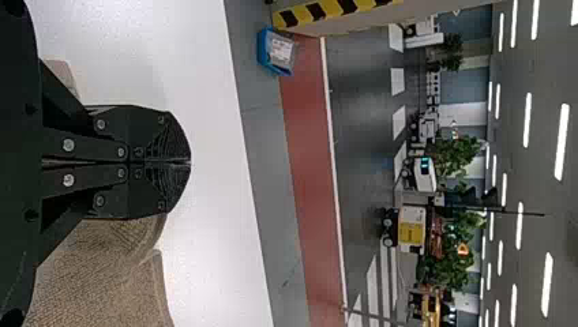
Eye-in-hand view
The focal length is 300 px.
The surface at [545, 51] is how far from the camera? approximately 570 centimetres
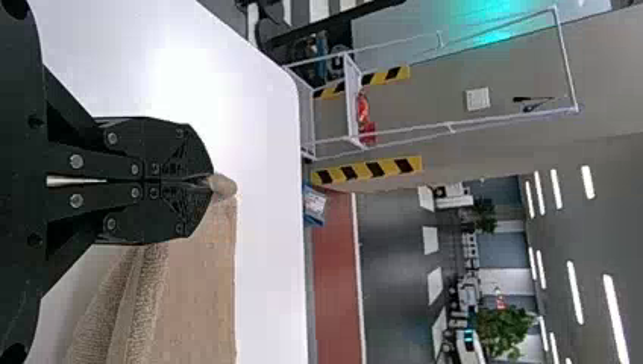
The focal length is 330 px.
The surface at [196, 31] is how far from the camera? approximately 44 centimetres
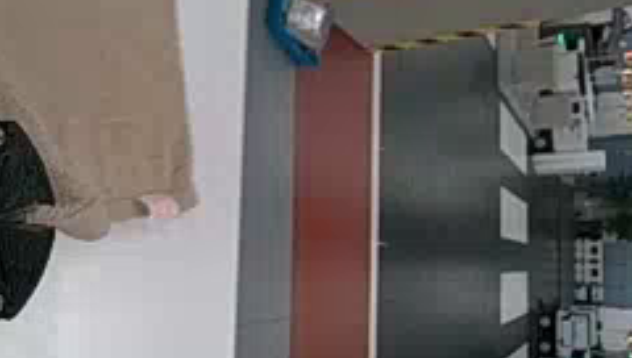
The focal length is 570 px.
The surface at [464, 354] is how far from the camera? approximately 483 centimetres
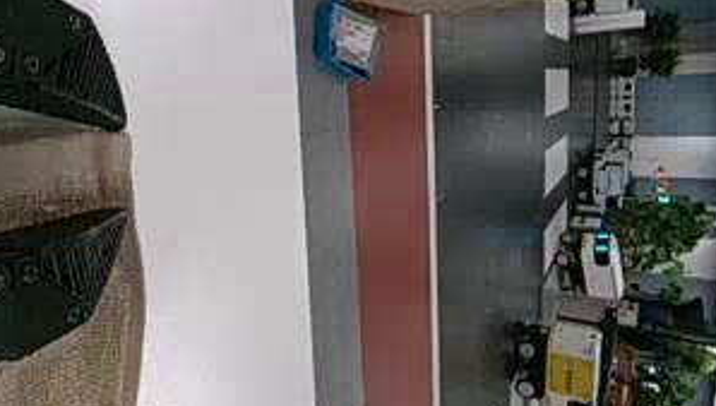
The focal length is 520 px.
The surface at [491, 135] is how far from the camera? approximately 405 centimetres
